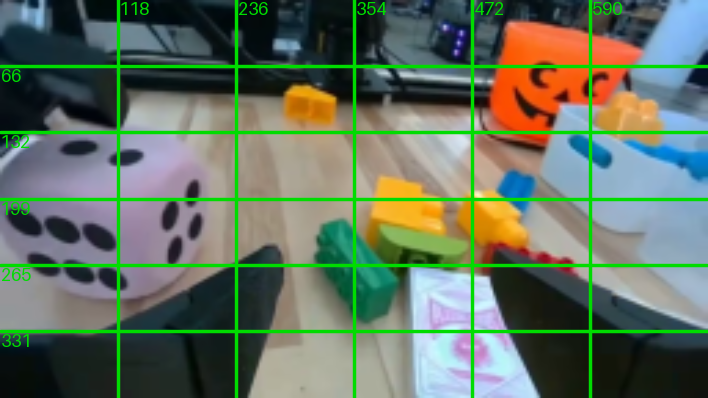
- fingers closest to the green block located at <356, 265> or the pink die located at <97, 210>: the green block
